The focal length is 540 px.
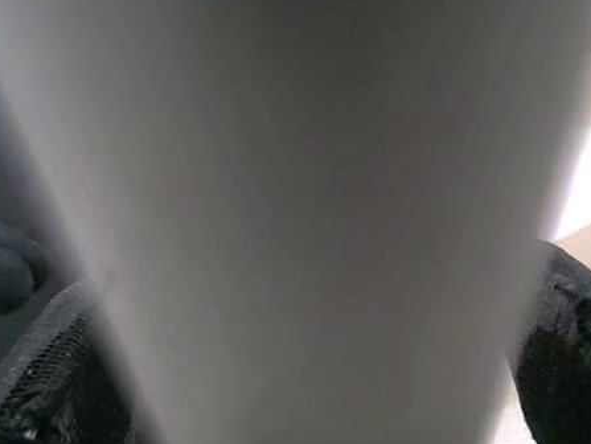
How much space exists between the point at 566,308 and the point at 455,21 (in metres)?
0.037

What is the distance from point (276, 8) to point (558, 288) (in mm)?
47

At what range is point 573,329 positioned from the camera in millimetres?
65

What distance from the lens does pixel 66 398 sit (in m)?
0.062

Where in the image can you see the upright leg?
(283, 192)

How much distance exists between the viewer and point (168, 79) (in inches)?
1.70

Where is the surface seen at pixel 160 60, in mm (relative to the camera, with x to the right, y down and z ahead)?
(-11, -13, 43)

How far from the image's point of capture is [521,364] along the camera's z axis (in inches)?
2.59

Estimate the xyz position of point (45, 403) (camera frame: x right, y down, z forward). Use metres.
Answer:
(-0.028, 0.021, 0.060)

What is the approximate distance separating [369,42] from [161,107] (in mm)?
18

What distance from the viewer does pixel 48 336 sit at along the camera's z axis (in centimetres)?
6.3

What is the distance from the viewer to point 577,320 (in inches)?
2.57

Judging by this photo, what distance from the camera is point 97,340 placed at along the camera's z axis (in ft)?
0.210

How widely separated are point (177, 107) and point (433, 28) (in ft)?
0.071

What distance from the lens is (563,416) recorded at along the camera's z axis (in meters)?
0.065
